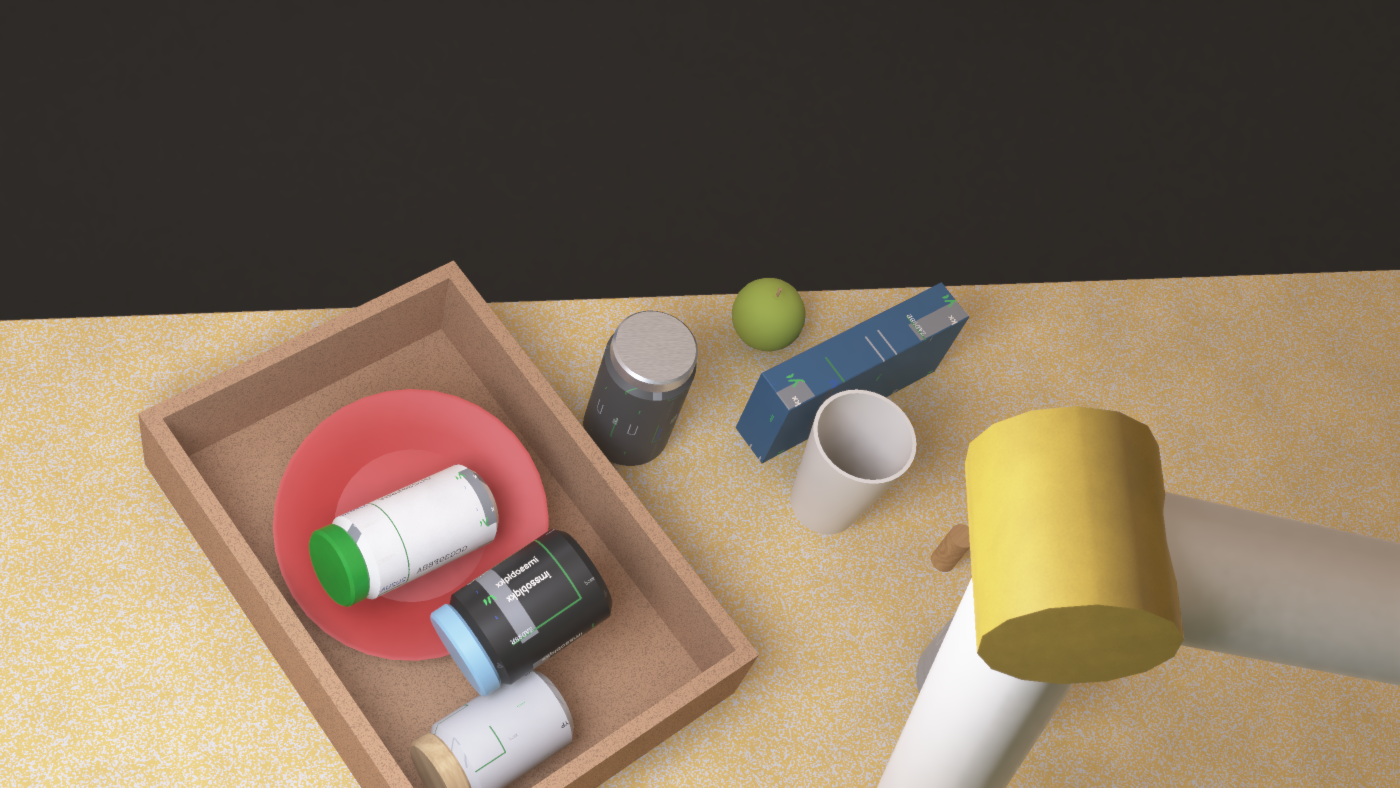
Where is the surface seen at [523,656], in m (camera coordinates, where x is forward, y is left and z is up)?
(1.121, 0.117, -0.173)

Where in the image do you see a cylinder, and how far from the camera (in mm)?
(951, 548), 1302 mm

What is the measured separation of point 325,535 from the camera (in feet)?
3.67

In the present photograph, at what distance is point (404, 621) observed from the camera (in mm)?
1195

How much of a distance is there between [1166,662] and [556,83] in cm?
130.5

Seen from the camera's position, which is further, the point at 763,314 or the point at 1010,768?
the point at 763,314

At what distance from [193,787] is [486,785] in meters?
0.20

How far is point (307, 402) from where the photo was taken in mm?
1285

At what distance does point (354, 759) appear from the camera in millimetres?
1126

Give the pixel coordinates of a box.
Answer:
[850, 365]

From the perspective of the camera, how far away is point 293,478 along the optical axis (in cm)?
118.8

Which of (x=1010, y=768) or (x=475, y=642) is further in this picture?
(x=475, y=642)

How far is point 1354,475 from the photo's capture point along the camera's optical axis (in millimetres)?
1469

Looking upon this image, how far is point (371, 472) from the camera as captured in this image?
3.982 feet

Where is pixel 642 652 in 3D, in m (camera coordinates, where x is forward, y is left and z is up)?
(1.241, 0.042, -0.189)

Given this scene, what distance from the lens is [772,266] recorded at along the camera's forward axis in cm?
224.7

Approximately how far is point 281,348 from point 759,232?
113.1 cm

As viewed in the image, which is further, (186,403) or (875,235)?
(875,235)

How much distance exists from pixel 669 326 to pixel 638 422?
0.249 ft
